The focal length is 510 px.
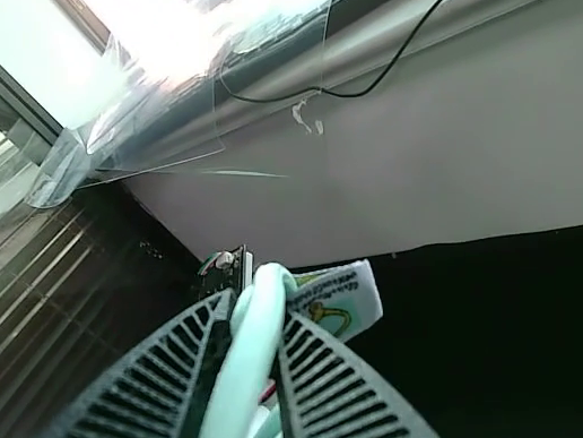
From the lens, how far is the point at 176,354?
11.3 cm

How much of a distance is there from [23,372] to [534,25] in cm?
65.6

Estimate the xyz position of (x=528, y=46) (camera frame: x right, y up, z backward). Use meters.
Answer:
(0.171, 0.124, -0.378)

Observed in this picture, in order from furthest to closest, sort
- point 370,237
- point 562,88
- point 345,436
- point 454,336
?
point 370,237, point 454,336, point 562,88, point 345,436

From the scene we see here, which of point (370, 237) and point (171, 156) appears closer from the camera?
point (171, 156)

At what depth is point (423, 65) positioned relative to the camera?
0.416 meters

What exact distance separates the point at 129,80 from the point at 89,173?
12.6 centimetres

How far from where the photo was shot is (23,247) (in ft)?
2.136

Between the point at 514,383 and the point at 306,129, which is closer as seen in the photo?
the point at 514,383

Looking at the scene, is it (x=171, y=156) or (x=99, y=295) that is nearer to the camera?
(x=171, y=156)

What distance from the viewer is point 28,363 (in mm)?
633

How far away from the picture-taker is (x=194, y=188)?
0.671 metres

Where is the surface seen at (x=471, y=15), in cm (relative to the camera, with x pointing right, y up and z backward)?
(12.1, 13.6, -34.9)

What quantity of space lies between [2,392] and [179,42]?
1.528 feet

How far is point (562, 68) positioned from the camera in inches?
15.05

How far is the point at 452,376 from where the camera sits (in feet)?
1.533

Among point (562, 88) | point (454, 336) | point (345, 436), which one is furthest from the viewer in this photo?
point (454, 336)

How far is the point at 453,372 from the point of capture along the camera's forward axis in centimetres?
46.9

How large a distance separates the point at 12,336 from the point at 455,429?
52.3 cm

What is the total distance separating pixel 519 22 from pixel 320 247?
374 millimetres

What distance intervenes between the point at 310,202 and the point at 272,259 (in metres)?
0.164

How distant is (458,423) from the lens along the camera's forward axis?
433 millimetres

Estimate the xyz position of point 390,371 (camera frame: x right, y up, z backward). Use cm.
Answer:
(9.9, -15.3, -51.2)
